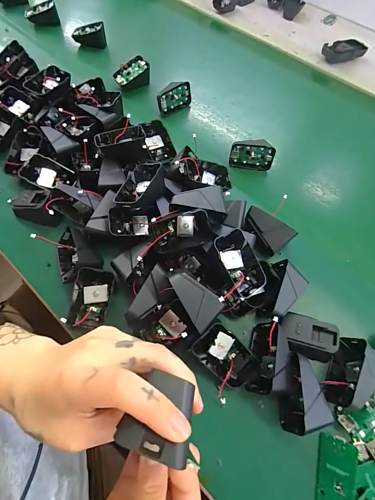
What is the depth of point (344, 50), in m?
0.602
